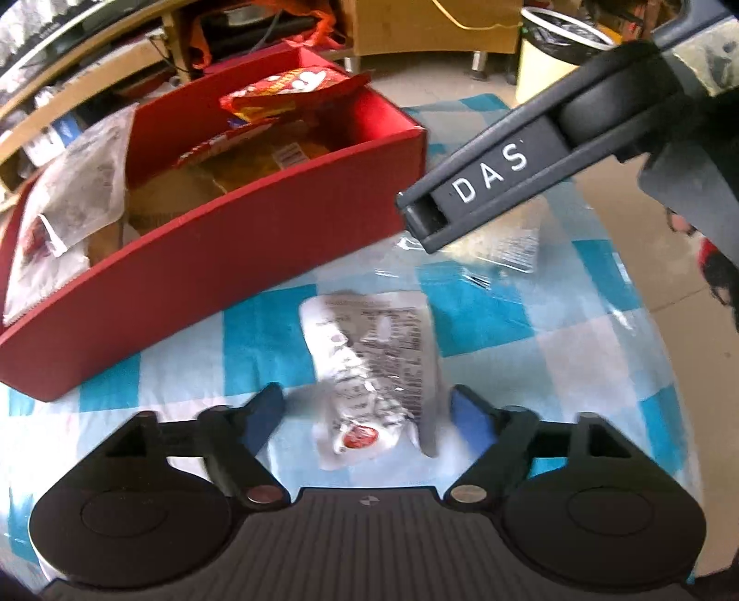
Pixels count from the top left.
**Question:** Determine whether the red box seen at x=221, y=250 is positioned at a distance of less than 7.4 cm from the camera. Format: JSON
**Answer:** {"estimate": false}

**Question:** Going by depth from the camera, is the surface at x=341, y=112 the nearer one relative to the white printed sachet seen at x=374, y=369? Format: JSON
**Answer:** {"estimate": false}

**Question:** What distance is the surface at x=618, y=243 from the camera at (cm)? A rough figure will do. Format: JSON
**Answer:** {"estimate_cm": 53}

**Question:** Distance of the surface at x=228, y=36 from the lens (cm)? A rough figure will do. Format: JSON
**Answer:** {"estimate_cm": 55}

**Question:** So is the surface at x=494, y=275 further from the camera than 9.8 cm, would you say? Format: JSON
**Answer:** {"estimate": true}

